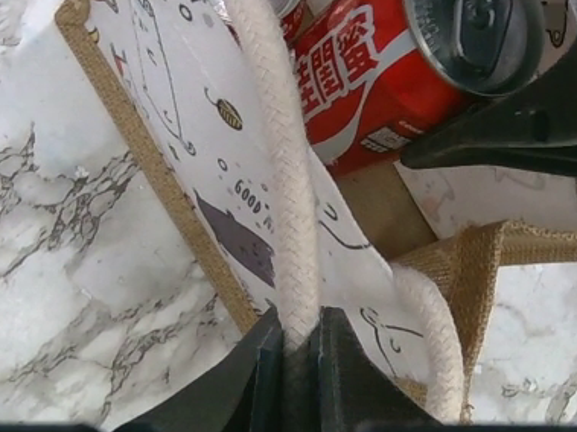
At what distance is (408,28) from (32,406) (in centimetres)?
23.6

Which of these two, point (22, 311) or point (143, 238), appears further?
point (143, 238)

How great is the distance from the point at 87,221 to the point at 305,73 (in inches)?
5.58

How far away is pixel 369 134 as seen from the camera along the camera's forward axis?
0.681 ft

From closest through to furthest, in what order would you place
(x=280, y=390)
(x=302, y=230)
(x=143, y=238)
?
1. (x=280, y=390)
2. (x=302, y=230)
3. (x=143, y=238)

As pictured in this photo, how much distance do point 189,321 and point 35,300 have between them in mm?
73

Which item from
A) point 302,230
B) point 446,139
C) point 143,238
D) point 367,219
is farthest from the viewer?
point 367,219

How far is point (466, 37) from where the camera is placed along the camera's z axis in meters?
0.176

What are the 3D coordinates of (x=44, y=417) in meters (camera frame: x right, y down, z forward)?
(-0.113, 0.094, 0.281)

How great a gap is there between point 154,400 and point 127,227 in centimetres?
8.8

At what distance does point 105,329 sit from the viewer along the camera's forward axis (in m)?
0.295

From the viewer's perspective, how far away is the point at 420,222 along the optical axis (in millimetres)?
355

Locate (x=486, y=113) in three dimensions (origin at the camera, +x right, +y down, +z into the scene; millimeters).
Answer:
(55, -28, 163)

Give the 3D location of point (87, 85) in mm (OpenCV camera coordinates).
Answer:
(-99, -64, 308)

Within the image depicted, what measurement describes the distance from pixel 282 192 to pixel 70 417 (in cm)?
21.4

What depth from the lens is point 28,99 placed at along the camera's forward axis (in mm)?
298

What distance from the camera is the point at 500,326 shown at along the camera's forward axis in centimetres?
37.3

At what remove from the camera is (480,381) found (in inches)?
14.29

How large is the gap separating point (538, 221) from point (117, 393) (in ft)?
0.699

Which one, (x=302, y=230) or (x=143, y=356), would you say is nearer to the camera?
(x=302, y=230)

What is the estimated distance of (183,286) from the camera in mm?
310

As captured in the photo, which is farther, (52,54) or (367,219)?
(367,219)

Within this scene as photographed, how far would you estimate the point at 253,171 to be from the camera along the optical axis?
0.661ft
